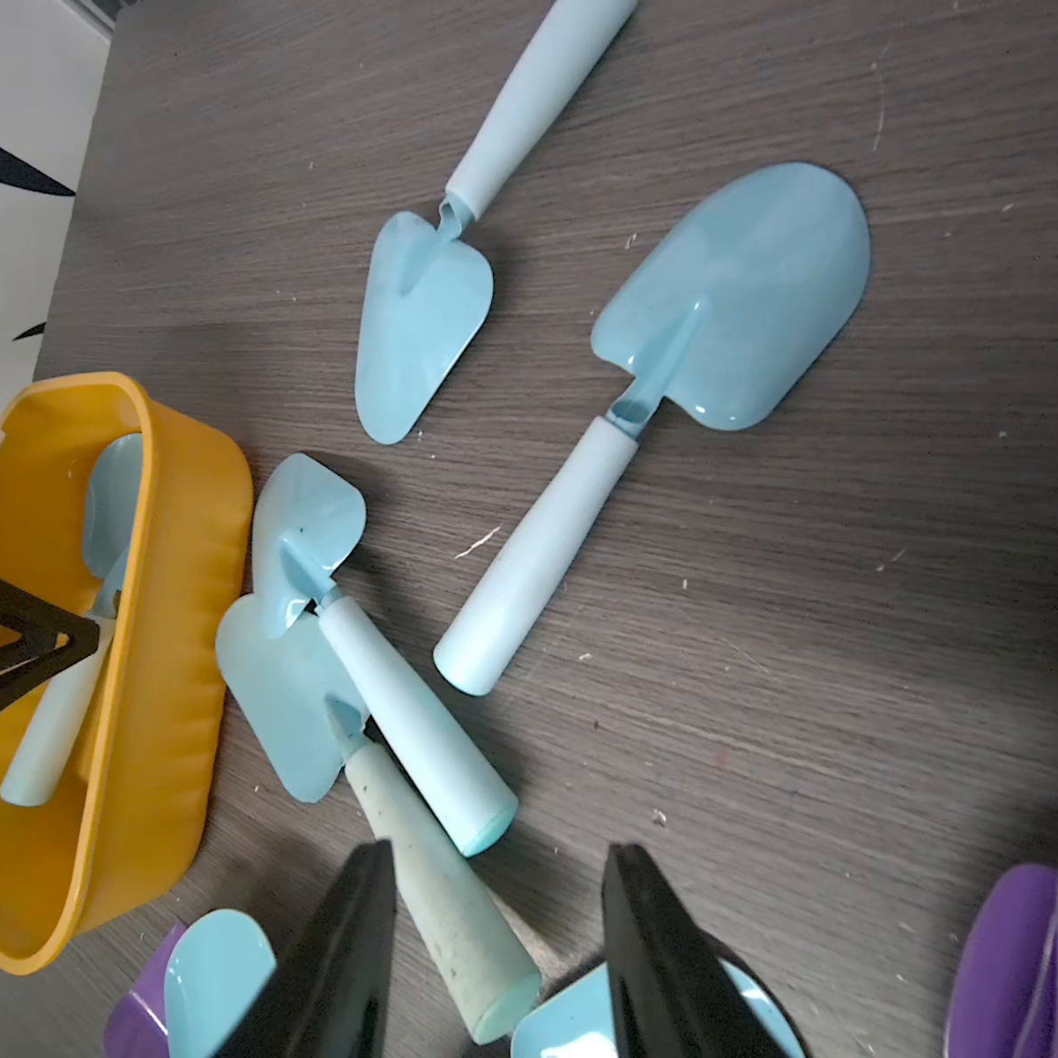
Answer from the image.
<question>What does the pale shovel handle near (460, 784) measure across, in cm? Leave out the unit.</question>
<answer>2.4</answer>
